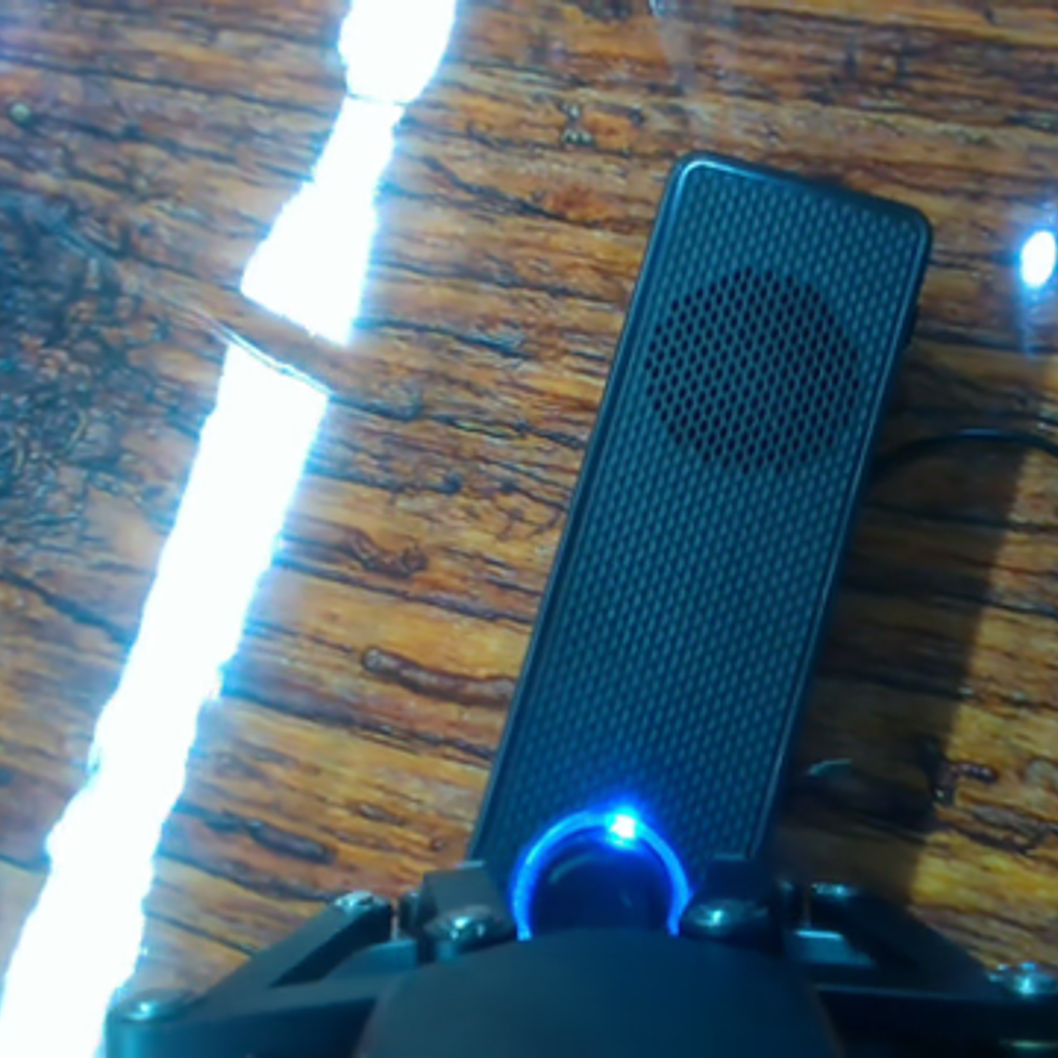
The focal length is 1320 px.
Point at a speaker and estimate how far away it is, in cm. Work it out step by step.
Position in the image: (665, 677)
Edge pixels: (618, 844), (812, 184)
Apparent size = √((812 − 618)² + (844 − 184)²) = 688 px
Actual size ≈ 14.3 cm
Distance = focal length × actual size ÷ apparent size = 1320 × 14.3 ÷ 688 = 27.4 cm
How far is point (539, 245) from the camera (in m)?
0.353
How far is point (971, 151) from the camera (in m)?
0.339
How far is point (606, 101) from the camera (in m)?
0.356
